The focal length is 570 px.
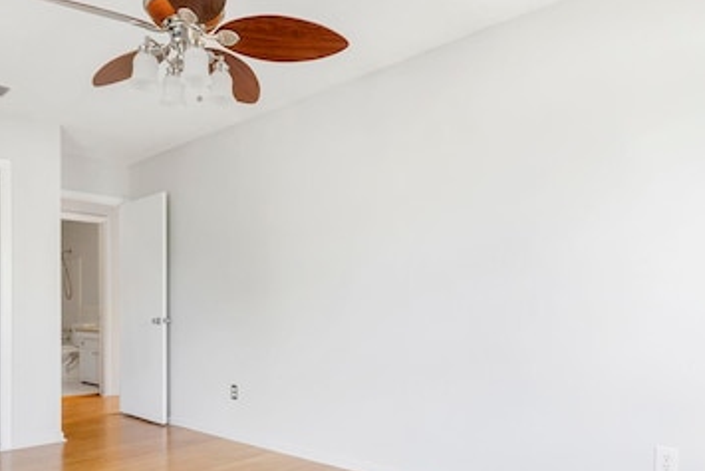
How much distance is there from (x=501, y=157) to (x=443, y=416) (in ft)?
4.56

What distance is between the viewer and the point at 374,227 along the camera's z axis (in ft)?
11.6

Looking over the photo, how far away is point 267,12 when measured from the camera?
2855 mm

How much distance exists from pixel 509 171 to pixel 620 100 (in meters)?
0.56

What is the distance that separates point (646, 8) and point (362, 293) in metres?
1.96

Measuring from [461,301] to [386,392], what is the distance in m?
0.74

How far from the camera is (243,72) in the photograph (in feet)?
8.19

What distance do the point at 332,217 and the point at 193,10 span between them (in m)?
1.98

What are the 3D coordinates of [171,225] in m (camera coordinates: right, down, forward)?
(-1.58, -0.07, 4.94)

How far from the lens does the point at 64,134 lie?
4608 millimetres

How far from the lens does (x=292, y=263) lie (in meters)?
3.96

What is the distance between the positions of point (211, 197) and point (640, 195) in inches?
122

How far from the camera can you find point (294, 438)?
379 cm

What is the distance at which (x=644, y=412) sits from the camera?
2.47 meters

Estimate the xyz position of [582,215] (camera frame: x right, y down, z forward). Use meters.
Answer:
(1.04, -0.07, 2.74)

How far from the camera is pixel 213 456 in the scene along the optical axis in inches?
147

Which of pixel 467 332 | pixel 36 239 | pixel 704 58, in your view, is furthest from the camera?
pixel 36 239

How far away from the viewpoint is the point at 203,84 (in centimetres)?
241

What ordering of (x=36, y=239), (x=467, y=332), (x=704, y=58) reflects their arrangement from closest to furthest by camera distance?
(x=704, y=58) → (x=467, y=332) → (x=36, y=239)

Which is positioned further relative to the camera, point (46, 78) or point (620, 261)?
point (46, 78)

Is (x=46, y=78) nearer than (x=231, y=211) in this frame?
Yes

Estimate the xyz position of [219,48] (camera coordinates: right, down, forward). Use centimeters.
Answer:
(-51, -69, 226)

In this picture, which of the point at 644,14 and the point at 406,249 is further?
the point at 406,249
